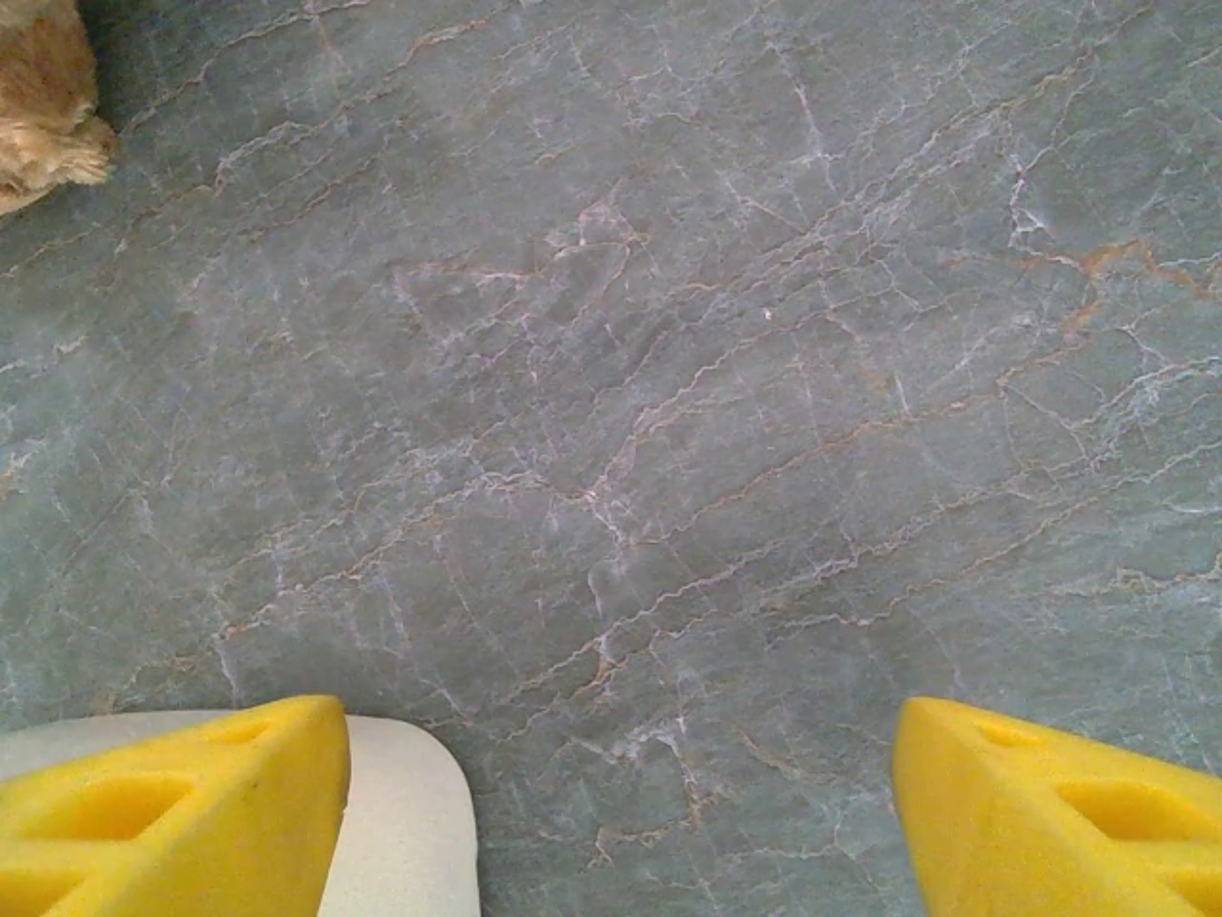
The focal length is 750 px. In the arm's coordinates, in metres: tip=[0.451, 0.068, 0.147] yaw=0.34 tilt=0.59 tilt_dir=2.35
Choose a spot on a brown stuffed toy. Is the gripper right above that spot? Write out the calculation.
Brown stuffed toy: pixel (52, 134)
Going straight down, the gripper lands at: (741, 605)
Error right in the image ≈ -0.227 m
Error up in the image ≈ 0.155 m
Image right, in the arm's axes = (cos(yaw), sin(yaw)) = (cos(0.34), sin(0.34)) = (0.943, 0.333)
Image up, in the arm's axes = (-sin(yaw), cos(yaw)) = (-0.333, 0.943)
Move = error right × image right + error up × image up = -0.227 × (0.943, 0.333) + 0.155 × (-0.333, 0.943) = (-0.266, 0.071) m
New position = tip + move = (0.451, 0.068) + (-0.266, 0.071) = (0.185, 0.139) m
Distance to move = √((-0.266)² + 0.071²) = 0.275 m
Lined up (within 0.02 m)? 0.275 ≥ 0.02, so no
